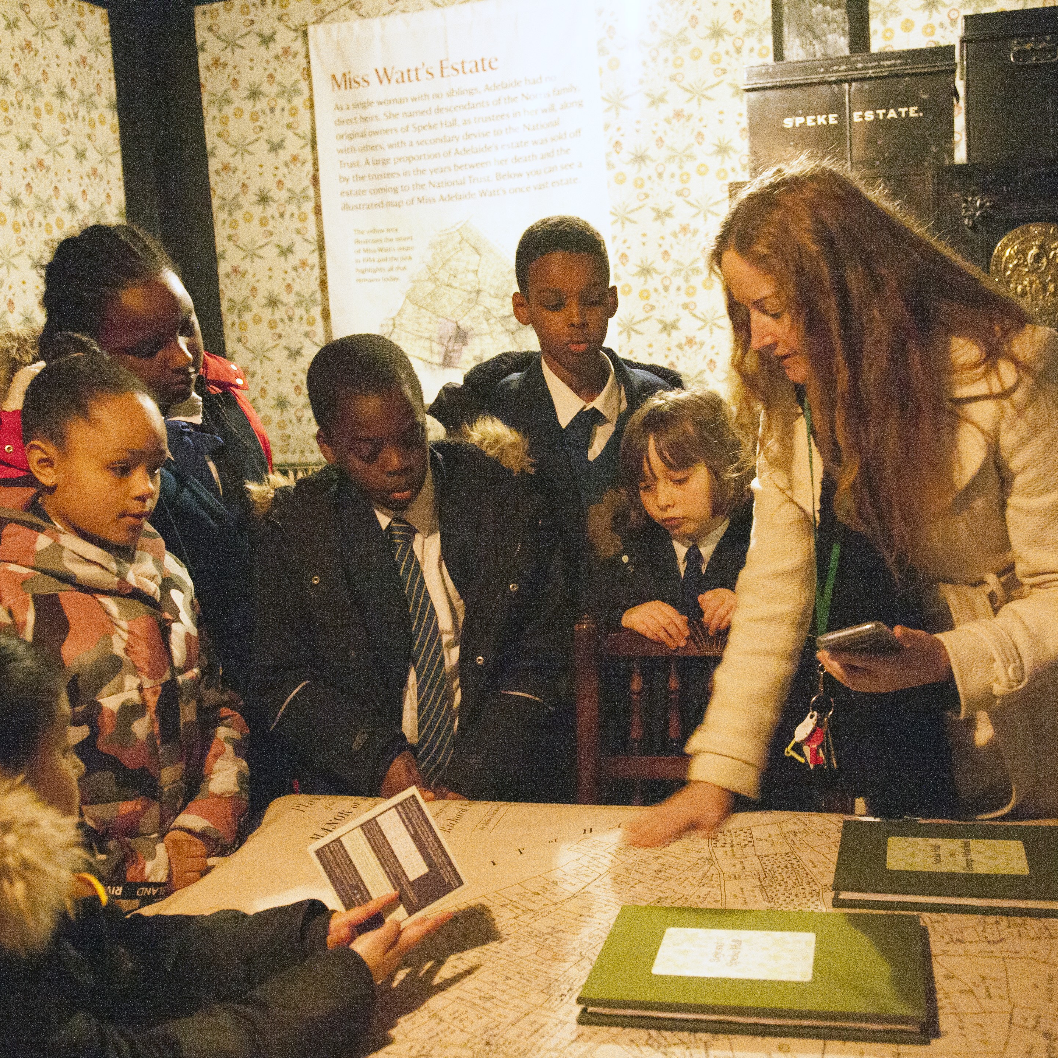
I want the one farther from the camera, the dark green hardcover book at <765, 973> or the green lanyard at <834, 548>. The green lanyard is further away.
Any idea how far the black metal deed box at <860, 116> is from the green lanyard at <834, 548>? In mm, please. 1688 mm
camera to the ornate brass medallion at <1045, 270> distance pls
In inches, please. Around 121.2 in.
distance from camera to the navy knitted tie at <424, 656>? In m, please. It's 2.159 m away.
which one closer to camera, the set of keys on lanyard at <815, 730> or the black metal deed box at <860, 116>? The set of keys on lanyard, I think.
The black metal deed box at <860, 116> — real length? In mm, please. Estimated 434 mm.
